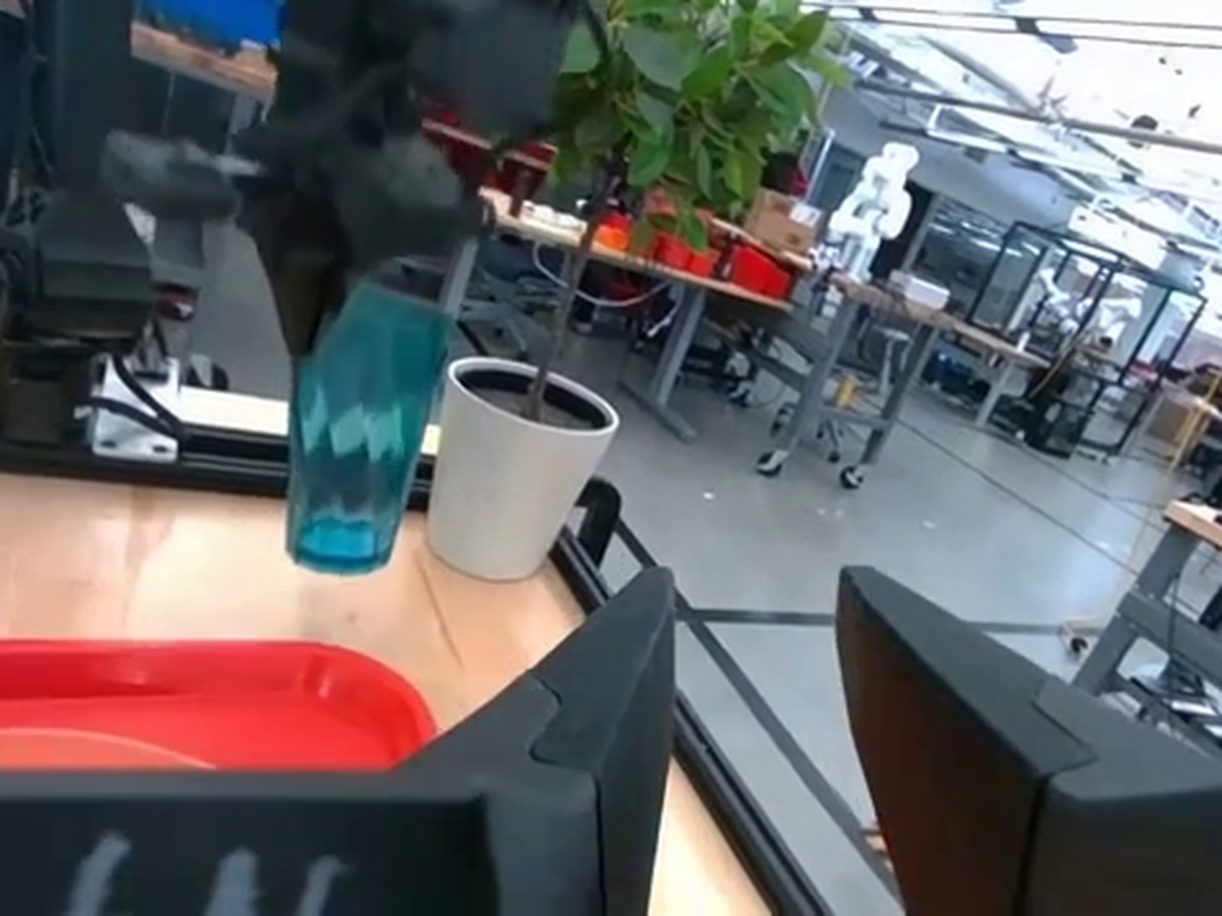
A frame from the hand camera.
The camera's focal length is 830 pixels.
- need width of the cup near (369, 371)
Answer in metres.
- 0.071 metres
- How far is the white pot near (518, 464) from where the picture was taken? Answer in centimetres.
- 57.7 centimetres
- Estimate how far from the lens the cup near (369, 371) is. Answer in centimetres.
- 44.0 centimetres
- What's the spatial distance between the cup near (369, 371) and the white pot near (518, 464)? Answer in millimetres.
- 155 millimetres
